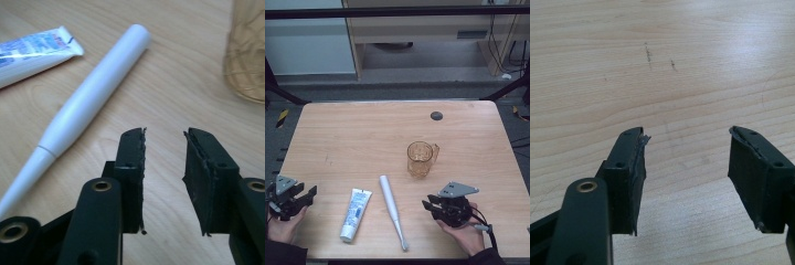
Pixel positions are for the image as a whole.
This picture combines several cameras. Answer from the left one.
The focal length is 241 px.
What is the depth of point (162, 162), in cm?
17.4
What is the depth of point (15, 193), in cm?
16.1
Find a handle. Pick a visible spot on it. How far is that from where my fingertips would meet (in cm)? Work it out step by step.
Where the fingertips would meet: at (163, 146), depth ~ 11.2 cm
Handle: at (93, 96), depth ~ 19.4 cm
Ahead = object depth - fingertip depth = 19.4 - 11.2 = 8.2 cm
Right of the fingertips ~ -5.0 cm
Down from the fingertips ~ -3.5 cm
Distance = sqrt(ahead**2 + right**2 + down**2) = sqrt(8.2**2 + (-5.0)**2 + (-3.5)**2) = 10.2 cm
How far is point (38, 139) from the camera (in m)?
0.197
